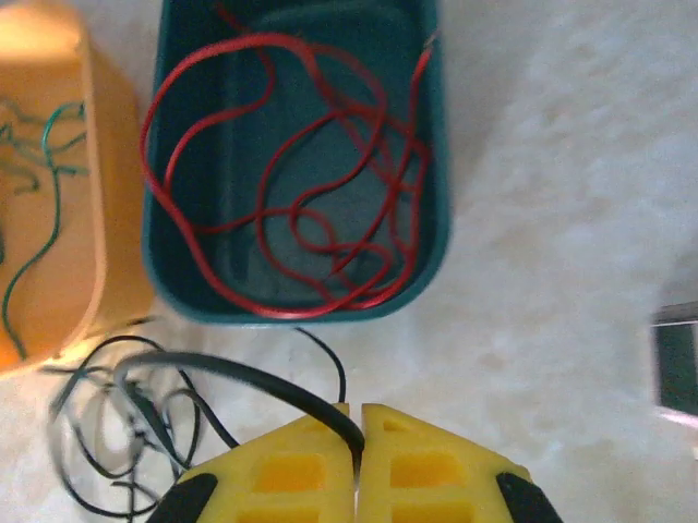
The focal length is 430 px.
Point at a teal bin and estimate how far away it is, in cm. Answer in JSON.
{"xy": [441, 163], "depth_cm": 20.8}
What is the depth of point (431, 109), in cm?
22.3
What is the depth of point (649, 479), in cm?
22.2
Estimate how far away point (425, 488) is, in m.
0.060
